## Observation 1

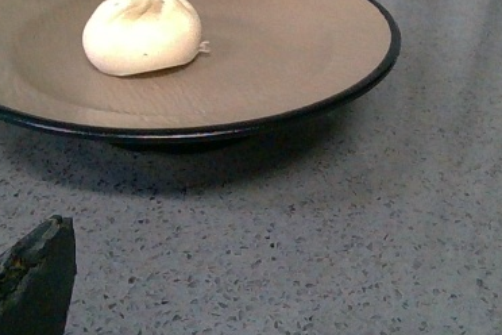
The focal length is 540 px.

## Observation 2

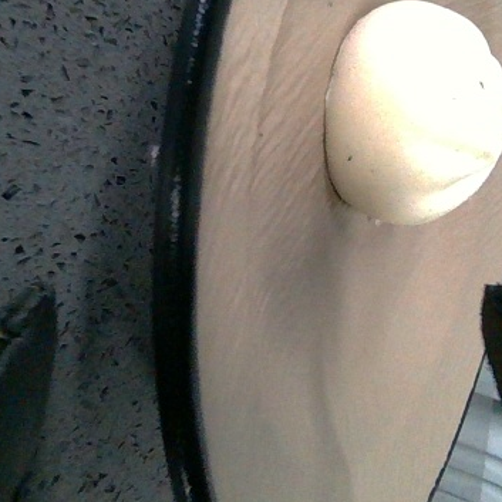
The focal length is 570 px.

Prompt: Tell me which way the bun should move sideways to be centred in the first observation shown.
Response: Right

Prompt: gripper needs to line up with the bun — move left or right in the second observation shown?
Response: Right

